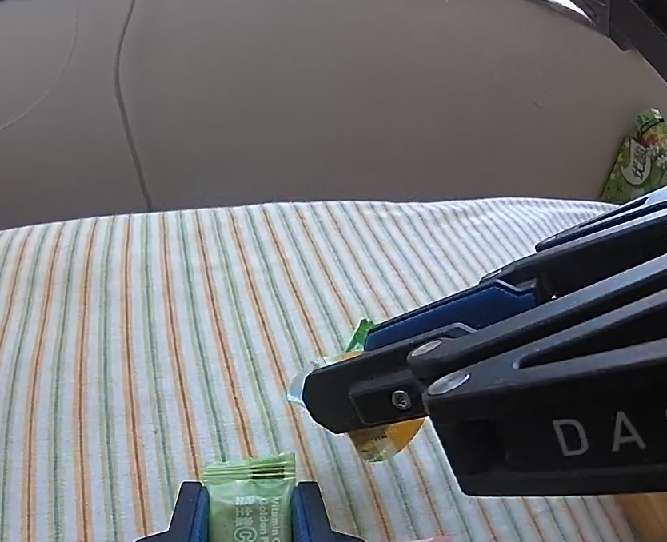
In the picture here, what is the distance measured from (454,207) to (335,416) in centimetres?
22.3

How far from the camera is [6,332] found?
170 millimetres

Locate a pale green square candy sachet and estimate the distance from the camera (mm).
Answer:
(248,537), 100 mm

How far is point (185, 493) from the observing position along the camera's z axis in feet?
0.32

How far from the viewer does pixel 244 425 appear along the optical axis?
15.7 centimetres

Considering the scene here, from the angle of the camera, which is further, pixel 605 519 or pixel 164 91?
pixel 164 91

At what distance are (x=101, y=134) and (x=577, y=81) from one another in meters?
0.73

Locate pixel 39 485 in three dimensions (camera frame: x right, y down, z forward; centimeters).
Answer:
(-9.0, 6.4, 12.1)

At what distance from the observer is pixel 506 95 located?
0.69 meters

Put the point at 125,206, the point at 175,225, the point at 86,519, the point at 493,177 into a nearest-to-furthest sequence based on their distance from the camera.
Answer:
the point at 86,519, the point at 175,225, the point at 125,206, the point at 493,177

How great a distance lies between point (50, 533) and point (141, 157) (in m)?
0.51

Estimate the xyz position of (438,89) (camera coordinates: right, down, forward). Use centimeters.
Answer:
(15.1, -25.4, 64.4)

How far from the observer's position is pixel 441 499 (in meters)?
0.15

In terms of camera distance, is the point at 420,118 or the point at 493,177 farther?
the point at 493,177

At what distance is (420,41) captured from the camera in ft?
1.95

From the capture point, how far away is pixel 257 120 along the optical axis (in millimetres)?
579

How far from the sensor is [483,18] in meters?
0.60

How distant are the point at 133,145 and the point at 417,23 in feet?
1.27
